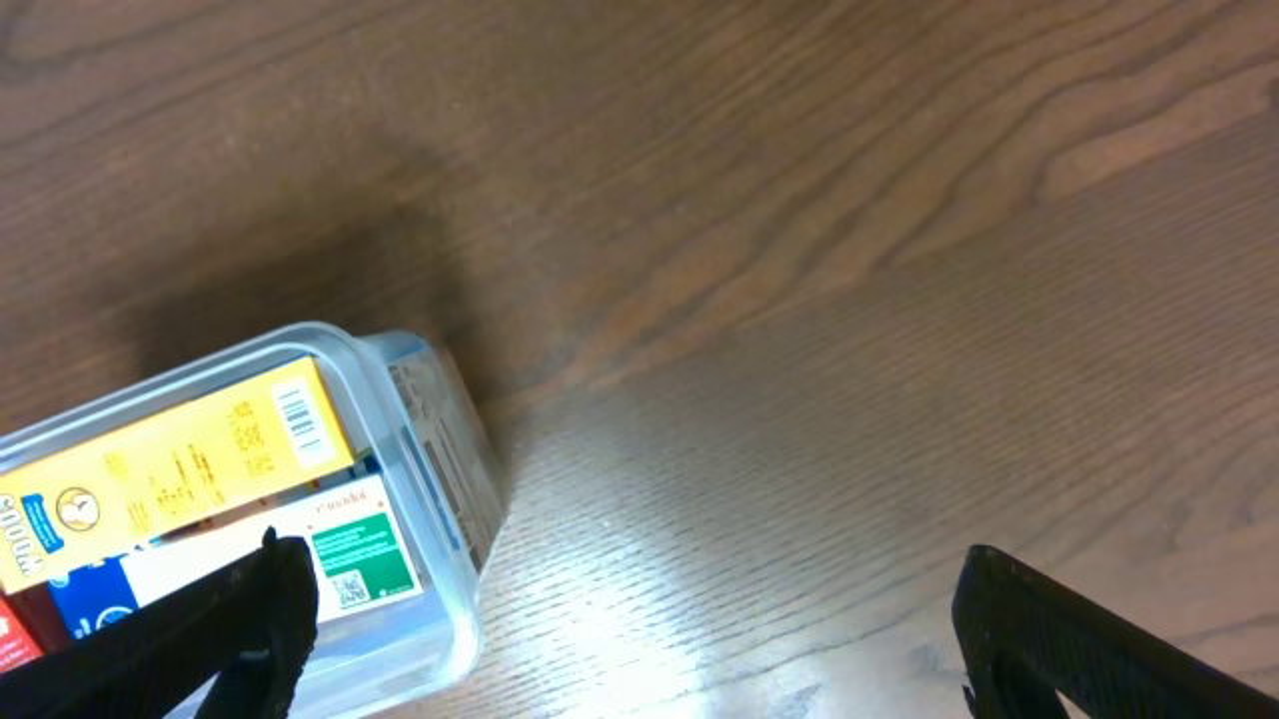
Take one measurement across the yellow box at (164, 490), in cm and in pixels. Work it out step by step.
True span ≈ 3.9 cm
Opposite edges: (139, 422), (179, 527)
Span in pixels = √((179 − 139)² + (527 − 422)²) = 112 px
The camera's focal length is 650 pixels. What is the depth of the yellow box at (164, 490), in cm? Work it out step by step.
Depth = focal length × true span ÷ span in pixels = 650 × 3.9 ÷ 112 = 22.6 cm
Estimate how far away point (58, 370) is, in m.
0.305
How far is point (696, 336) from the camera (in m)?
0.299
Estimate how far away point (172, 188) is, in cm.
29.3
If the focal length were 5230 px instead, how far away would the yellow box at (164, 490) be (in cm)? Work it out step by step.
Depth = focal length × true span ÷ span in pixels = 5230 × 3.9 ÷ 112 = 182.1 cm
